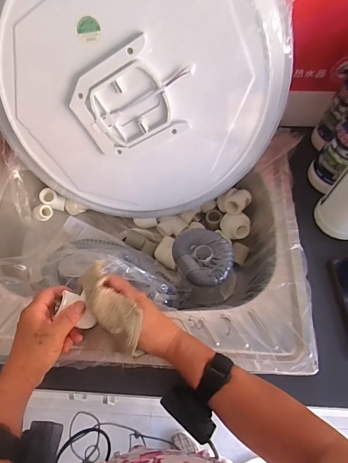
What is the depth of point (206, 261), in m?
0.546
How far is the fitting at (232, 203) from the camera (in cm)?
63.8
